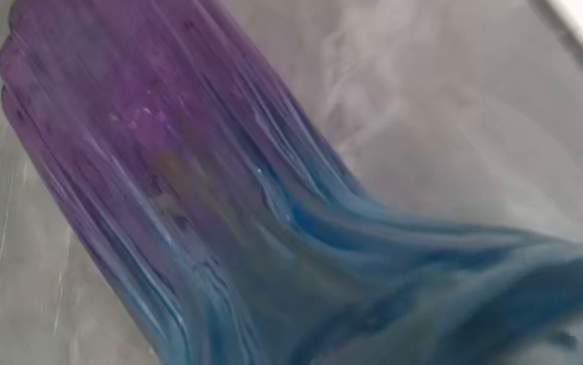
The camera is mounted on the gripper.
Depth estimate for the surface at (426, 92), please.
Maybe 20.0 centimetres.

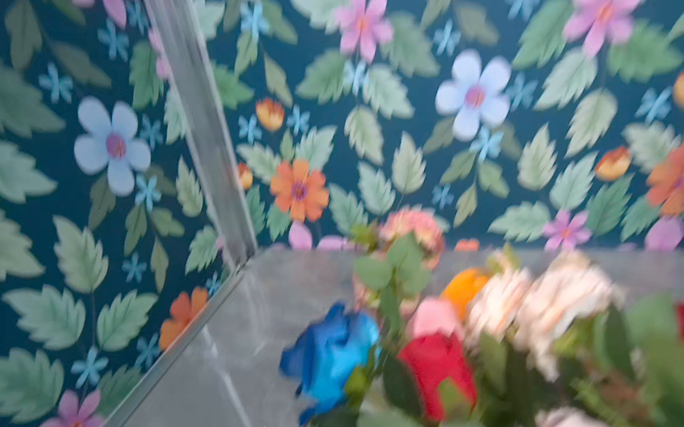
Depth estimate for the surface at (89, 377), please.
Maybe 37.2 centimetres.

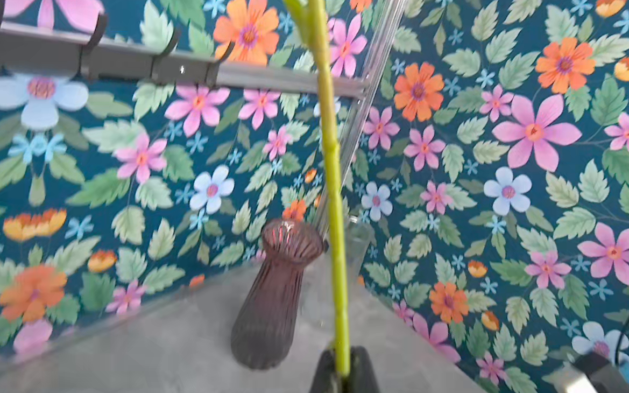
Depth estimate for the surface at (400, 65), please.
Maybe 78.5 centimetres.

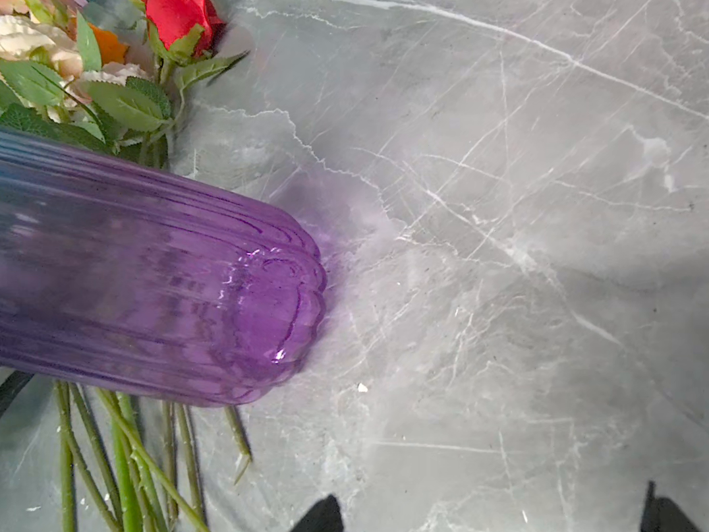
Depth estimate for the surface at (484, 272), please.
Maybe 20.5 centimetres.

